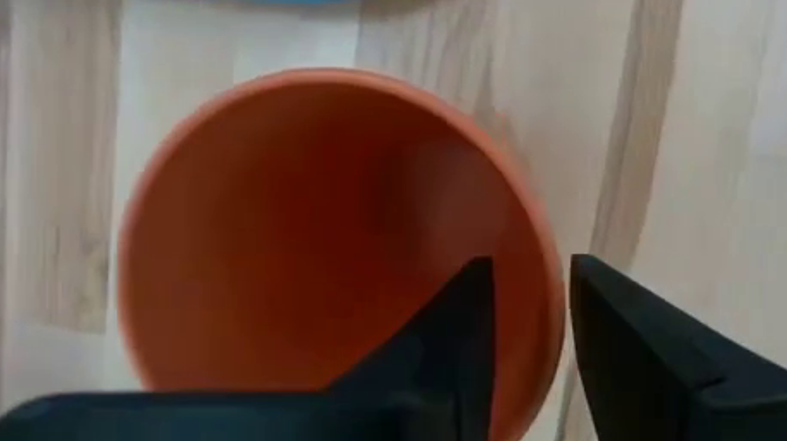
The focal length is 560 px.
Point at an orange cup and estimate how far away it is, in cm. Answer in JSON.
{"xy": [327, 189], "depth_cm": 14.7}
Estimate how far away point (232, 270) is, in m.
0.12
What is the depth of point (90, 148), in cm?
20.0
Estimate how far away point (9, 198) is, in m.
0.21
